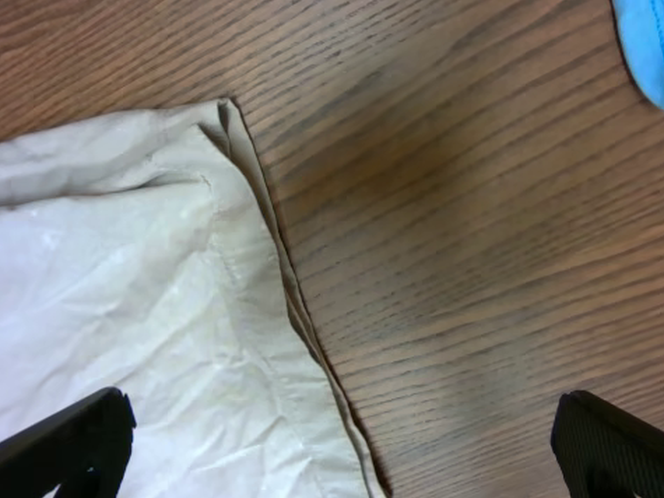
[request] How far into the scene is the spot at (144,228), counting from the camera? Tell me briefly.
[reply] I'd estimate 229 mm.
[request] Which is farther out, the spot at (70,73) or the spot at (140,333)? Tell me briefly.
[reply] The spot at (140,333).
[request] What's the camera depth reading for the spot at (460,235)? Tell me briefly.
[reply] The spot at (460,235) sits about 218 mm away.
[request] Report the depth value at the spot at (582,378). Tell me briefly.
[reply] The depth is 238 mm.
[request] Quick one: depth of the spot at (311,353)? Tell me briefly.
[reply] About 245 mm.
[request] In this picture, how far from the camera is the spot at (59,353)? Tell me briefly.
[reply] The camera is 257 mm from the spot at (59,353).
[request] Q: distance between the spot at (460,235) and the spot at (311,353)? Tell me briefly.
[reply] Best guess: 100 mm.
